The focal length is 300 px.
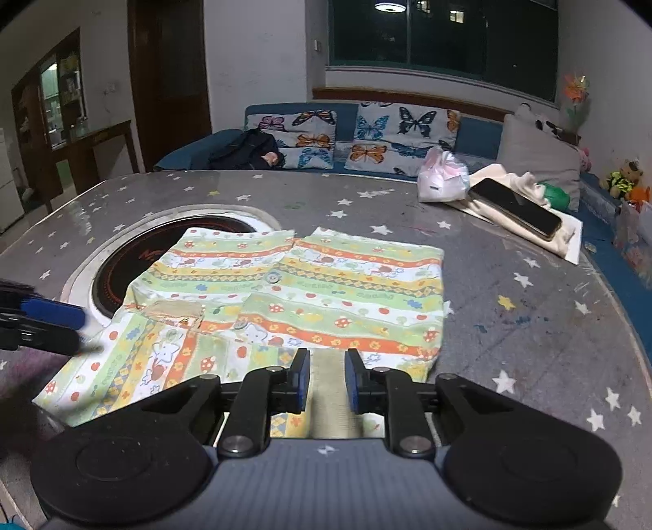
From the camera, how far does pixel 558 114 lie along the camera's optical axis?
5.669ft

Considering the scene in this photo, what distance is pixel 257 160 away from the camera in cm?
141.0

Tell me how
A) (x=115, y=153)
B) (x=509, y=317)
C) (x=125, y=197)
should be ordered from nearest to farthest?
(x=509, y=317) < (x=125, y=197) < (x=115, y=153)

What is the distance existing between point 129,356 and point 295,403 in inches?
7.42

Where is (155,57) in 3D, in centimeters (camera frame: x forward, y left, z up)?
(186.5, 156.6, 205.9)

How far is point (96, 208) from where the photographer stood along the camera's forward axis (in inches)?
20.67

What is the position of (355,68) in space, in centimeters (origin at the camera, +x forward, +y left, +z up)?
(202.7, -24.3, 174.2)

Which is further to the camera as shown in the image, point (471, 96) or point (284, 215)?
point (471, 96)

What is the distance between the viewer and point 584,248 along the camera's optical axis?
37.2 centimetres

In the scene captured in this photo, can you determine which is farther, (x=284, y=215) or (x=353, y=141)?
(x=353, y=141)

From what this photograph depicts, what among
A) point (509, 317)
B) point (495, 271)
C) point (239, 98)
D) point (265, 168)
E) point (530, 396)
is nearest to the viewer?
point (530, 396)

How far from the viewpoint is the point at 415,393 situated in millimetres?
81

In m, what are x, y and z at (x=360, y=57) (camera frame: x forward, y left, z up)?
(2.079, -0.291, 1.936)

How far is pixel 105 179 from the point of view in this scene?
8.239 ft

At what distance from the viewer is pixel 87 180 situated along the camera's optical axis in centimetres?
222.1

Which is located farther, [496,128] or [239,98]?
[239,98]

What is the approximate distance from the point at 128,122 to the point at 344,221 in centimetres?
288.7

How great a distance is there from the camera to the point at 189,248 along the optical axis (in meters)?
0.364

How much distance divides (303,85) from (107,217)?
5.835ft

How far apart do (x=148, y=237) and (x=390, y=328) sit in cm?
38.0

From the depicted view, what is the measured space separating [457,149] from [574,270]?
154.7cm

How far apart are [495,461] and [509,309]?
0.272 meters

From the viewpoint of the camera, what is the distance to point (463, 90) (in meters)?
1.885
